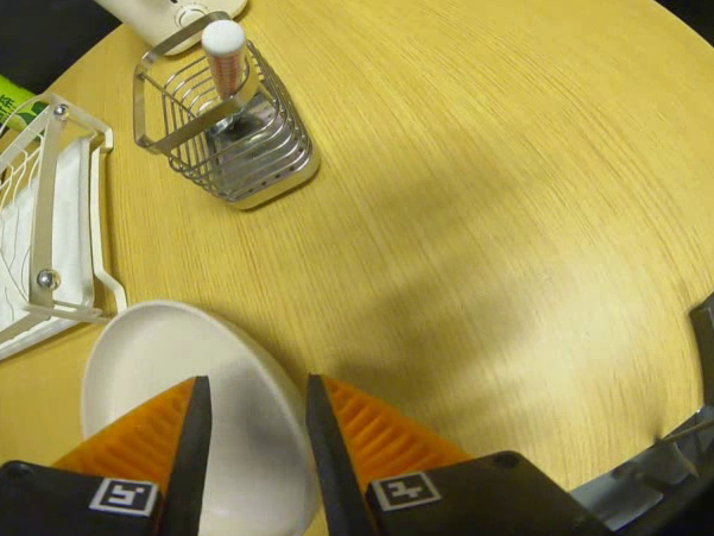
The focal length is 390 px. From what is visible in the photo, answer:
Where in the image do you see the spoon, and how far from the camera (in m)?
(223, 62), 0.092 m

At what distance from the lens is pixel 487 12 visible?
224mm

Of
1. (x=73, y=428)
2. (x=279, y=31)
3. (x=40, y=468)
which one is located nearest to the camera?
(x=40, y=468)

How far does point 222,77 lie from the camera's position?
0.356 feet

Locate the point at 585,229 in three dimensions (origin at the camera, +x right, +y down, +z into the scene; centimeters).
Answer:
(12.0, -1.8, 17.5)

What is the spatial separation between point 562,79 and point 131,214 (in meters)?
0.347

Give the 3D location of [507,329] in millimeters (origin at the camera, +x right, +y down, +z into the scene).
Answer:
(74, 35, 177)

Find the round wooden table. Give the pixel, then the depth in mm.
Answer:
(499, 146), 200 mm

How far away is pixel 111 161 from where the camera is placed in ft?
1.029

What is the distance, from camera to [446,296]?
19.0cm

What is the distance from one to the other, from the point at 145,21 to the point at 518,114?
34.0 centimetres

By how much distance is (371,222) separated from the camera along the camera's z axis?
213 millimetres

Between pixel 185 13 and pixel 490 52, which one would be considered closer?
pixel 490 52

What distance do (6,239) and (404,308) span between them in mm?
480

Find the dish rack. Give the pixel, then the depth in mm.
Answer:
[18,241], 327 mm

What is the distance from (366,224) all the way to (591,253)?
0.124 metres

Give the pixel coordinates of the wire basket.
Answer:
[223,136]

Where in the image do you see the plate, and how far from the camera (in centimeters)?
[256,442], 18.9 centimeters

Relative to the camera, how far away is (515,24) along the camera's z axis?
214 millimetres

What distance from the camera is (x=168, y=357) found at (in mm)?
219

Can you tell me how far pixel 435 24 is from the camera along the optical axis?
235 millimetres

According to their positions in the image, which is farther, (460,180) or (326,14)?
(326,14)
